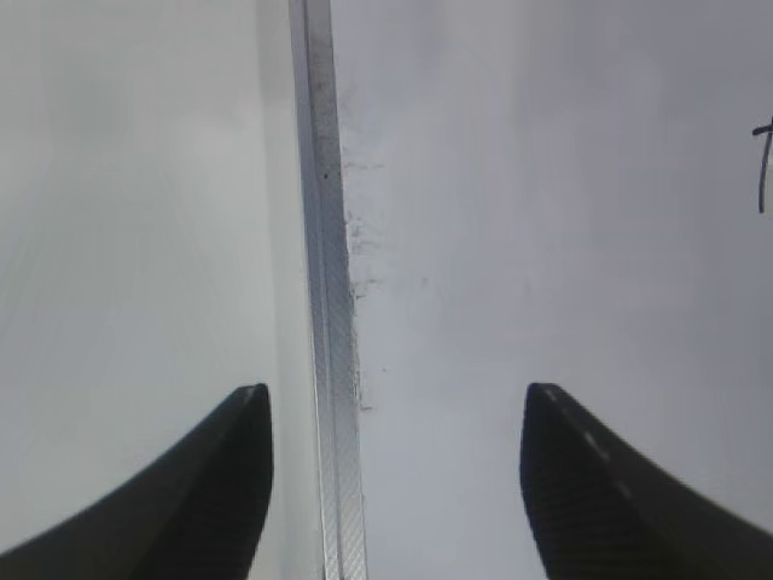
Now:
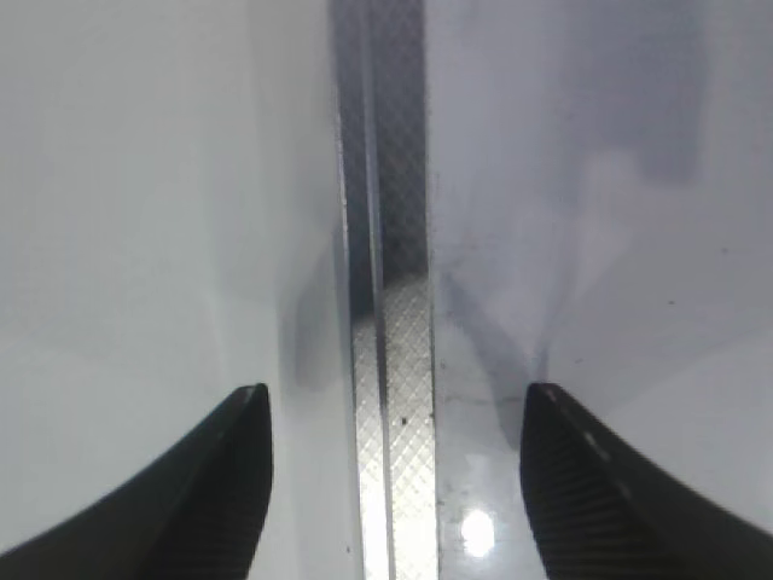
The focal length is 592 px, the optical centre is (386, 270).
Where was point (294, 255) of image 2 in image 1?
[272, 101]
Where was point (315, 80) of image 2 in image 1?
[283, 21]
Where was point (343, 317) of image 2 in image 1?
[296, 131]
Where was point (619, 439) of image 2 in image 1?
on the gripper
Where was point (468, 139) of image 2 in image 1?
[351, 43]
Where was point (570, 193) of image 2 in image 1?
[399, 67]
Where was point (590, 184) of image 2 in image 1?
[407, 63]
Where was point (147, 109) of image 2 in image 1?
[207, 34]
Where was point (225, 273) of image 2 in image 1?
[238, 110]
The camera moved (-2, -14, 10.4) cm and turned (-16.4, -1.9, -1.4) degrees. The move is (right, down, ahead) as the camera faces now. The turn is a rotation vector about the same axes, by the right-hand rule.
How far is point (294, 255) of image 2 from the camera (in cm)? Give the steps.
Match in image 1: (272, 101)
Lens distortion: small
Without the rotation = (272, 101) rotated by (16.4, 1.9, 1.4) degrees = (285, -106)
Parallax in y = -106 - 255 = -361 px
Pixels from centre = -106 - 270 = -376 px
Depth = (focal length * move down - pixels from centre * move ahead) / parallax = (592 * (-14) - (-376) * 10.4) / (-361) = (-8288 - (-3910.4)) / (-361) = -4377.6 / (-361) = 12.1 cm
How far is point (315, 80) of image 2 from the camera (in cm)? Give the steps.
Match in image 1: (283, 21)
Lens distortion: small
Without the rotation = (283, 21) rotated by (16.4, 1.9, 1.4) degrees = (295, -214)
Parallax in y = -214 - 80 = -294 px
Pixels from centre = -214 - 270 = -484 px
Depth = (focal length * move down - pixels from centre * move ahead) / parallax = (592 * (-14) - (-484) * 10.4) / (-294) = (-8288 - (-5033.6)) / (-294) = -3254.4 / (-294) = 11.1 cm
